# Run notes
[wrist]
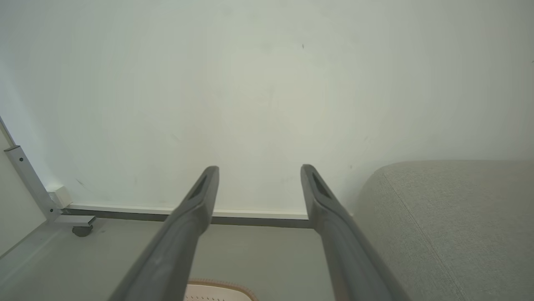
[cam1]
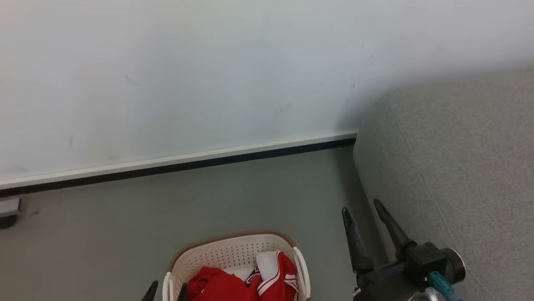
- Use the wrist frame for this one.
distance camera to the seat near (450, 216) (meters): 0.303
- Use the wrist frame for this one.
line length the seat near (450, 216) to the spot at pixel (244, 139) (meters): 0.488
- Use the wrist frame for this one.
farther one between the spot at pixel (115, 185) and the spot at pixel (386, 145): spot at pixel (115, 185)
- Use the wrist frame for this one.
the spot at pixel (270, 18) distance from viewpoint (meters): 0.465
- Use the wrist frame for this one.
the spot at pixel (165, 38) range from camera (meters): 0.511
